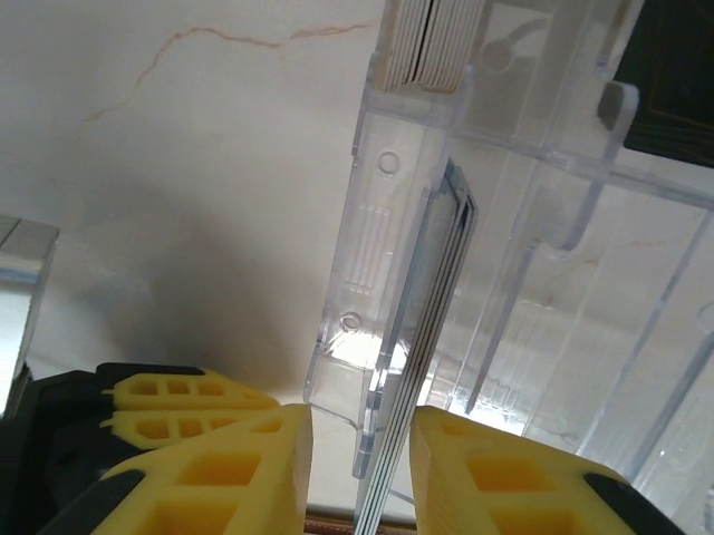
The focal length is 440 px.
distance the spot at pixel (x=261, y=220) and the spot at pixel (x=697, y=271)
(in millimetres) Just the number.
146
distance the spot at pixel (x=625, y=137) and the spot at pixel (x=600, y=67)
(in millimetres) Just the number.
21
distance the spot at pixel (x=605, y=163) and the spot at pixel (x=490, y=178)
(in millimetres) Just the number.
33
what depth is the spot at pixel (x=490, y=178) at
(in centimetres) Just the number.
14.1
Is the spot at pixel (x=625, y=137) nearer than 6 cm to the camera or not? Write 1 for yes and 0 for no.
0
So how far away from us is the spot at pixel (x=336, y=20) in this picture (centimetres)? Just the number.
13.7
